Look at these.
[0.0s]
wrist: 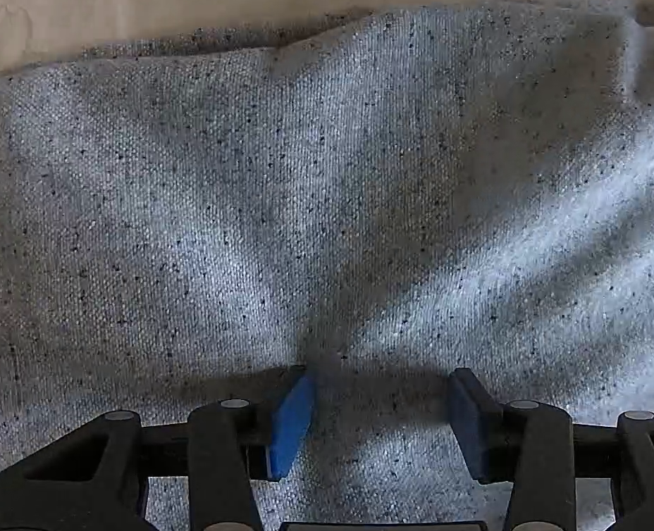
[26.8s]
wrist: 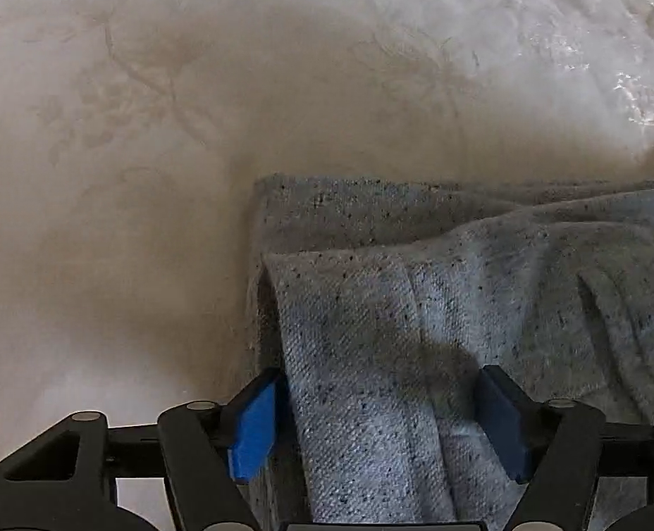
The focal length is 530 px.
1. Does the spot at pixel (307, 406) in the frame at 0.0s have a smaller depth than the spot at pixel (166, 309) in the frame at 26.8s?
Yes
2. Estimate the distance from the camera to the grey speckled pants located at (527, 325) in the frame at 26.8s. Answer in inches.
6.0 inches
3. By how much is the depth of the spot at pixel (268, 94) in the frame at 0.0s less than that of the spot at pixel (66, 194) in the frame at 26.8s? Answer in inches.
1.9 inches
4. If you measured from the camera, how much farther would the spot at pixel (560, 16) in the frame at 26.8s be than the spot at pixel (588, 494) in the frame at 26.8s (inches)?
8.7 inches
